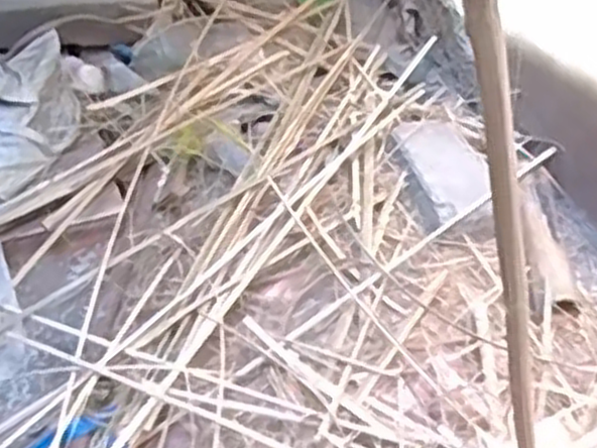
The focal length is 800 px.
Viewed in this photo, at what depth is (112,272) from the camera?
1.035 m

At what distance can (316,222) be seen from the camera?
3.569 ft

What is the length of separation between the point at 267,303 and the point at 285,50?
1.580 ft

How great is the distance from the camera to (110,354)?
0.912 m

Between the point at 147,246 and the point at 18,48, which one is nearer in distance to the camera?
the point at 147,246

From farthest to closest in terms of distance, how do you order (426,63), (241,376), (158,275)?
(426,63)
(158,275)
(241,376)

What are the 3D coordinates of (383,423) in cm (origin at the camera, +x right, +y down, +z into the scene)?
(9.1, 21.2, 86.5)

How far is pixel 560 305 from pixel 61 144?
704 millimetres

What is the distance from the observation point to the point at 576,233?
3.619ft

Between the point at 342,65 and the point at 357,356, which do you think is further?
the point at 342,65

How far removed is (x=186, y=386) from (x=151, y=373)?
43 mm

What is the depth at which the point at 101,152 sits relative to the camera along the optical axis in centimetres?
112.8

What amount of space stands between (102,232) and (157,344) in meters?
0.201

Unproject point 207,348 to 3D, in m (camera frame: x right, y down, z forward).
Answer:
(-0.109, 0.149, 0.963)

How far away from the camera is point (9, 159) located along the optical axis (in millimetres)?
1080

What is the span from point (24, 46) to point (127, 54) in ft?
0.546

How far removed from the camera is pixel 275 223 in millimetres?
1070

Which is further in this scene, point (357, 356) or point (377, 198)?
point (377, 198)

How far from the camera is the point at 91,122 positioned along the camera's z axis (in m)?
1.157

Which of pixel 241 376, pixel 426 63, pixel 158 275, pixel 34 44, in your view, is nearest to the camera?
pixel 241 376

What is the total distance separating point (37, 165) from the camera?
3.621 feet

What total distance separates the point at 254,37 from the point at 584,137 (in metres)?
0.561

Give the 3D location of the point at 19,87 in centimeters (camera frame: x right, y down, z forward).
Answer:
(-40.1, -19.6, 113.7)
